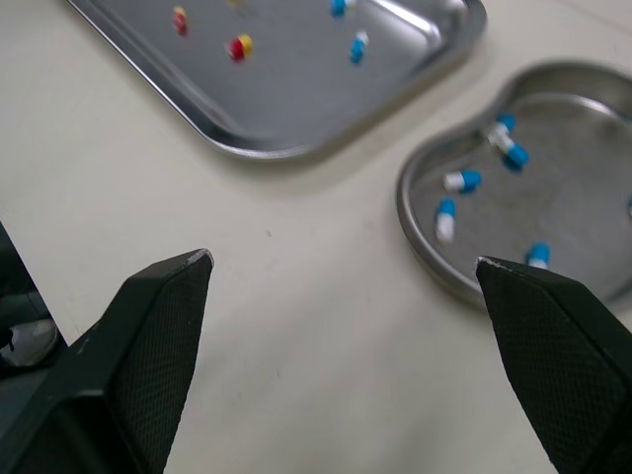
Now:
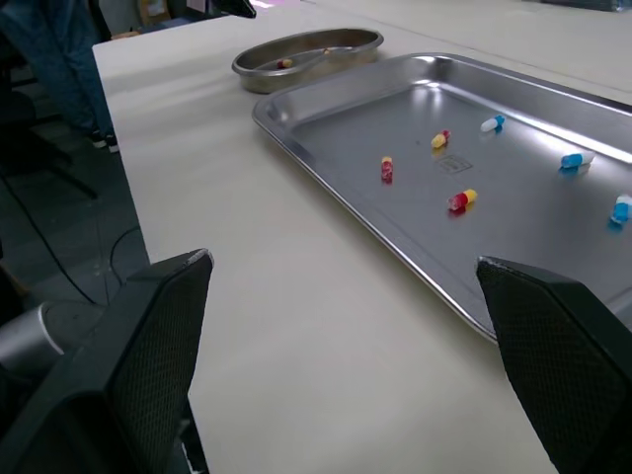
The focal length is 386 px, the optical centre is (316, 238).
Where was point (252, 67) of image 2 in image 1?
out of view
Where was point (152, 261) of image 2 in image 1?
out of view
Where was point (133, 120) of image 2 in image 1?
out of view
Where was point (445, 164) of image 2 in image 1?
[237, 14]
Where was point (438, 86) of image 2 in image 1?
out of view
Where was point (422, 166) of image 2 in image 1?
[215, 17]
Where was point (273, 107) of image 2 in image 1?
out of view
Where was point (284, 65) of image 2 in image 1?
out of view
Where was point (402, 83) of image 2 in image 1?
out of view
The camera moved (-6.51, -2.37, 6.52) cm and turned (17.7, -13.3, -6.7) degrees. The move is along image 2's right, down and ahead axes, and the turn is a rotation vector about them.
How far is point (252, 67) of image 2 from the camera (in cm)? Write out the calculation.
In image 1: out of view, so can't triangulate
Estimated depth: about 45.9 cm
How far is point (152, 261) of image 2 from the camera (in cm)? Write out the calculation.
In image 1: out of view, so can't triangulate
Estimated depth: about 23.0 cm
